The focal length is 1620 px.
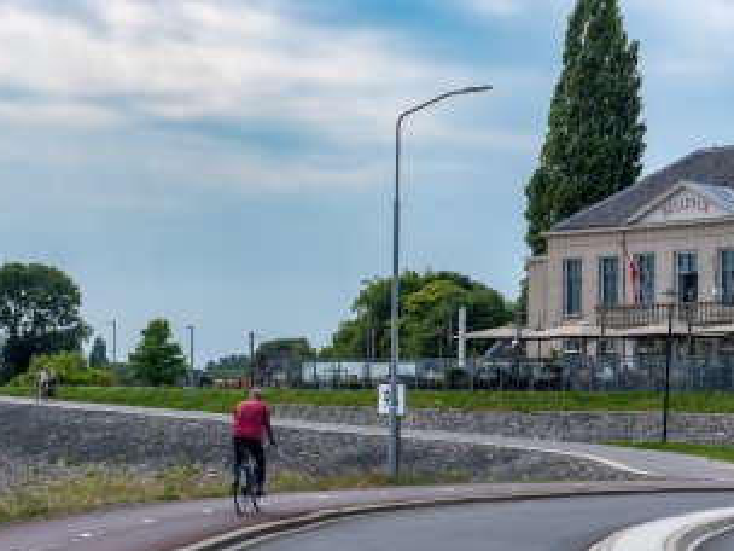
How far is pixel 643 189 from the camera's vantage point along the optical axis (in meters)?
78.9

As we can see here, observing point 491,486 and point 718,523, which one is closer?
point 718,523

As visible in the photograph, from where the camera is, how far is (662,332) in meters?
67.9

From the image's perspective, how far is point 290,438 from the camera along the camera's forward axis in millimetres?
59543

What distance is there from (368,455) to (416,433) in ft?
10.1

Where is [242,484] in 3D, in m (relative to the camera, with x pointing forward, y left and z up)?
(25.98, 2.01, -3.37)

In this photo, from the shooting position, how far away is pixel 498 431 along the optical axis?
61.5 m

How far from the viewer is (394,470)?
122 feet

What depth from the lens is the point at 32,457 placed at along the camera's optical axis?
68.8 m

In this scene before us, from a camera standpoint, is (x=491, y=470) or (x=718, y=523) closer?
(x=718, y=523)

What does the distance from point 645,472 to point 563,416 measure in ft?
61.9

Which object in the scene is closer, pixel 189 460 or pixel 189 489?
pixel 189 489

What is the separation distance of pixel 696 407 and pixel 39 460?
27562 millimetres

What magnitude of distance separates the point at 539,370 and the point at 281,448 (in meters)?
14.1

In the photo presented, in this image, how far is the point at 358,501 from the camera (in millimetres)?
28724

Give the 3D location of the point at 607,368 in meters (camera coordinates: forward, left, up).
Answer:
(64.54, -9.64, -3.73)

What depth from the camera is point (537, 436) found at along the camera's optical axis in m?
60.0

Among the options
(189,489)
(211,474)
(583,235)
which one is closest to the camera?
(189,489)

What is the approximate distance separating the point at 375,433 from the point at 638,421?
31.9 feet

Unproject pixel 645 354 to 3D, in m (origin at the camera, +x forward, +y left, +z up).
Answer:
(64.42, -11.17, -3.14)

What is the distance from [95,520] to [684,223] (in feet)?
174

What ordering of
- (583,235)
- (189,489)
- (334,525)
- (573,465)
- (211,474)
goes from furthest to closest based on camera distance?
(583,235), (211,474), (573,465), (189,489), (334,525)

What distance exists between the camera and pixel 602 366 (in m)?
64.8
